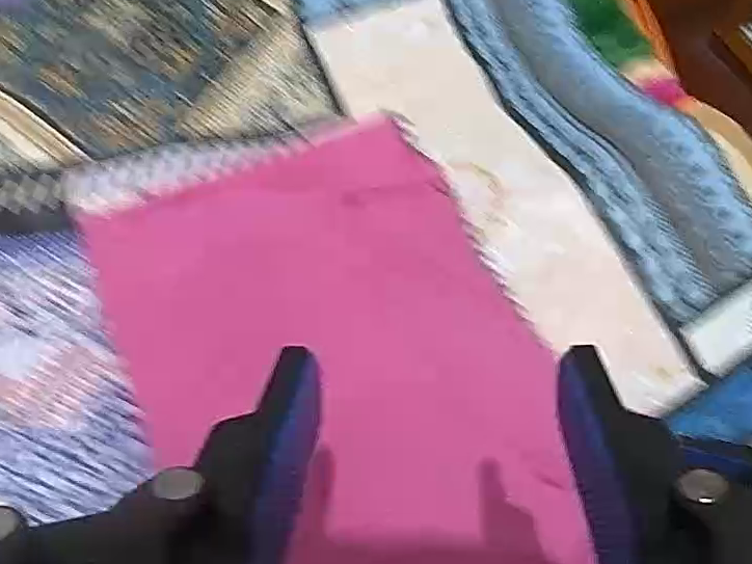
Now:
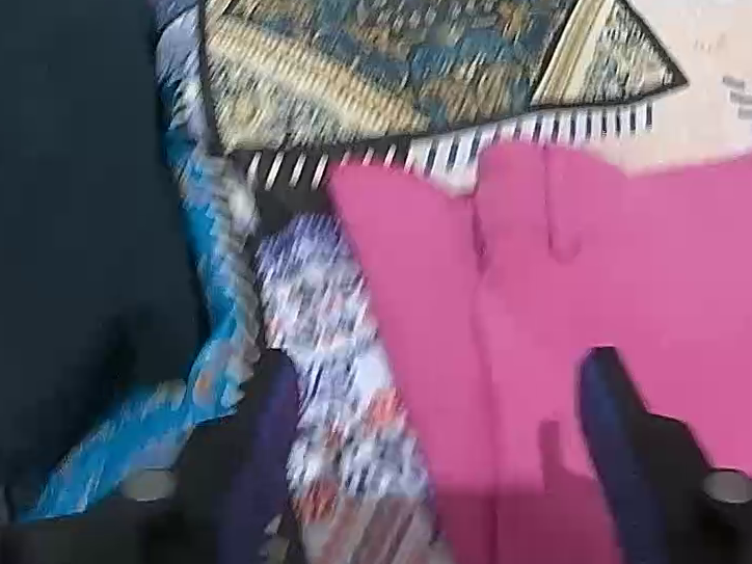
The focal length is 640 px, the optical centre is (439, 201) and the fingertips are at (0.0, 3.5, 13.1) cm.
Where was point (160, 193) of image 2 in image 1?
out of view
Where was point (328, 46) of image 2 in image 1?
[15, 86]
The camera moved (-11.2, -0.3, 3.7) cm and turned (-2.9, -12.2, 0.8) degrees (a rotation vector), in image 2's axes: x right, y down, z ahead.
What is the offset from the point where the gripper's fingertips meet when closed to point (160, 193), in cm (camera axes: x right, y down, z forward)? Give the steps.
In image 1: out of view, so can't triangulate
Depth by eye: about 23.2 cm
Right of the camera: about -10.9 cm
Down from the camera: about -0.3 cm
Offset = (right, down, depth) - fingertips = (-10.9, -0.3, 23.2) - (0.0, 3.5, 13.1) = (-10.9, -3.8, 10.1) cm
Between the fingers? no
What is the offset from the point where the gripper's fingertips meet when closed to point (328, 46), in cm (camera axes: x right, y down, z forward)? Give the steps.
In image 1: (15, 86)
Lens distortion: too large to triangulate
Depth by eye: about 28.7 cm
Right of the camera: about -5.1 cm
Down from the camera: about -7.2 cm
Offset = (right, down, depth) - fingertips = (-5.1, -7.2, 28.7) - (0.0, 3.5, 13.1) = (-5.1, -10.7, 15.6) cm
Between the fingers? no
